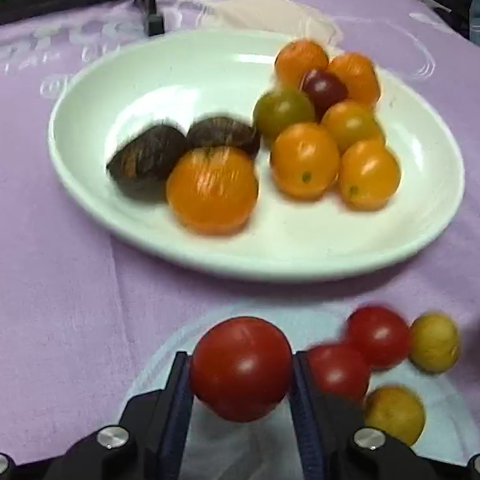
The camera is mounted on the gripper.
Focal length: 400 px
If x were measured rightward from the left edge, which of the cherry tomato located at (338, 369) and the image centre would have the higher x, the object or the centre?
Options: the centre | the object
the object
If you number the objects in this photo along a horizontal line so that the red tomato located at (240, 363) gets a smaller number than the cherry tomato located at (338, 369), do you start counting from the left or right?
Options: right | left
left
